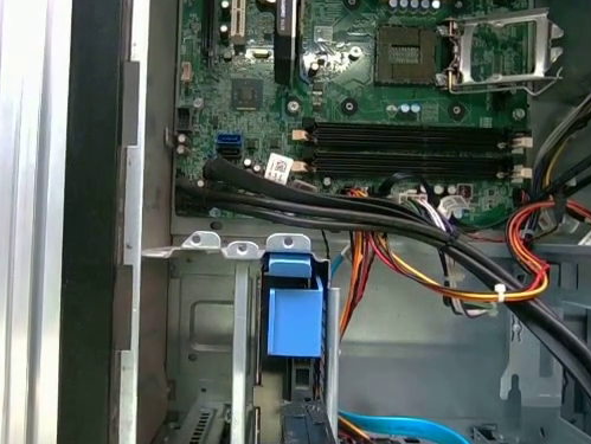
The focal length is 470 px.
What's the distance from my viewpoint to the blue bracket located at (293, 309)? Answer in metres.
=> 0.185
Between the spot at pixel (550, 330) and the spot at pixel (55, 40), which is further from where the shot was taken?
=> spot at pixel (55, 40)
Which lies at a shorter distance from the camera: the spot at pixel (224, 250) or the spot at pixel (172, 96)?
=> spot at pixel (224, 250)
